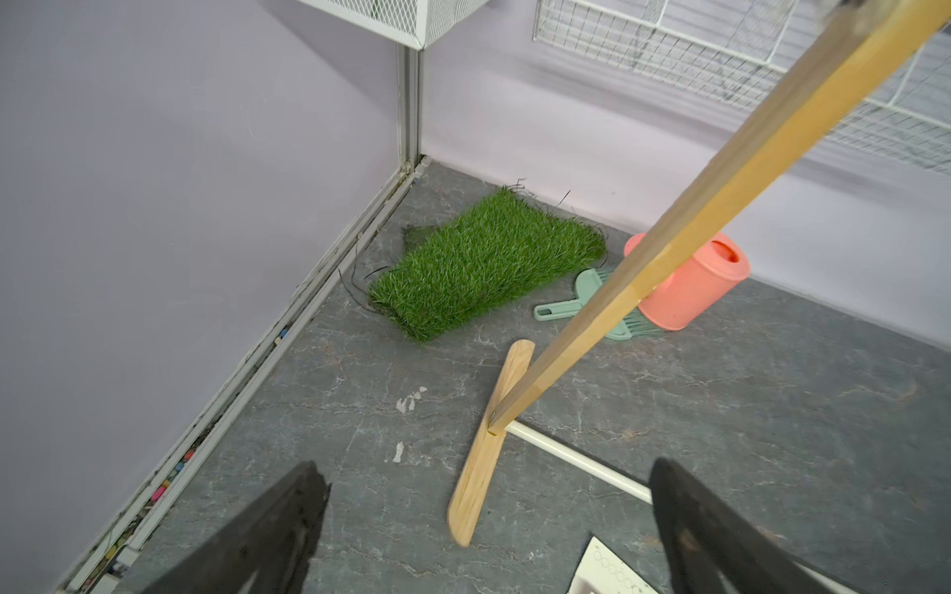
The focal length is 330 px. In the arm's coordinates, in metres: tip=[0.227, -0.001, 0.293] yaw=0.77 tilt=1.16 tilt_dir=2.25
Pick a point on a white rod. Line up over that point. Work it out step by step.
White rod: pixel (543, 442)
Where the gripper would land: (422, 550)
Error right in the picture ~ 0.120 m
Error up in the picture ~ 0.087 m
Picture right, in the arm's axes = (cos(yaw), sin(yaw)) = (cos(0.77), sin(0.77)) = (0.718, 0.696)
Picture up, in the arm's axes = (-sin(yaw), cos(yaw)) = (-0.696, 0.718)
Move = error right * picture right + error up * picture up = 0.120 * (0.718, 0.696) + 0.087 * (-0.696, 0.718) = (0.026, 0.146) m
New position = tip + move = (0.227, -0.001) + (0.026, 0.146) = (0.253, 0.145) m
Distance to move = sqrt(0.026**2 + 0.146**2) = 0.148 m
Lined up to begin with (within 0.02 m)? 0.148 >= 0.02, so no
